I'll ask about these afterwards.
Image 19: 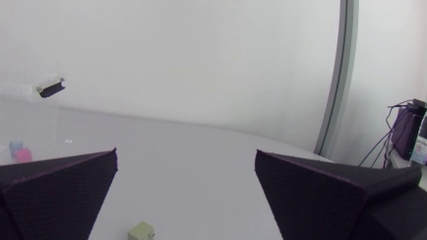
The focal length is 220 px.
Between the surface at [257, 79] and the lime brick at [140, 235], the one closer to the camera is the lime brick at [140, 235].
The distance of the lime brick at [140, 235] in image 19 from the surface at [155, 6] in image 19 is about 69.3 centimeters.
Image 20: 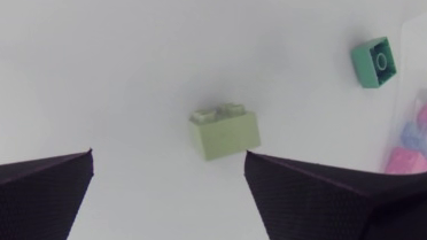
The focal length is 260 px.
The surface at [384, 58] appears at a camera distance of 17.3 centimeters.
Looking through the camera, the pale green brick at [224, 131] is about 13.3 centimeters away.
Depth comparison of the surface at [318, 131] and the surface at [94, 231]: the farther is the surface at [318, 131].
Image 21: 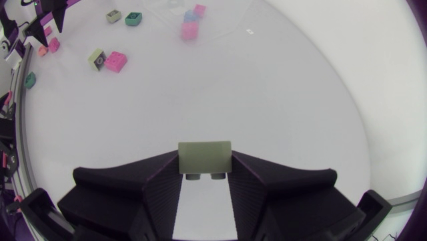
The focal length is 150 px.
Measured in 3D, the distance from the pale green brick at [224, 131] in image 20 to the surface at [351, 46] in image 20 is 13.7 centimeters.
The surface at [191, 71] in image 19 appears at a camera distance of 76.9 centimeters.
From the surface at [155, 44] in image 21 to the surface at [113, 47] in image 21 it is 9.6 centimeters.
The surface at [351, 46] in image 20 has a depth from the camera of 18.7 centimeters.
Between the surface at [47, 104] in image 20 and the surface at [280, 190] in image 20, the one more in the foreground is the surface at [280, 190] in image 20.
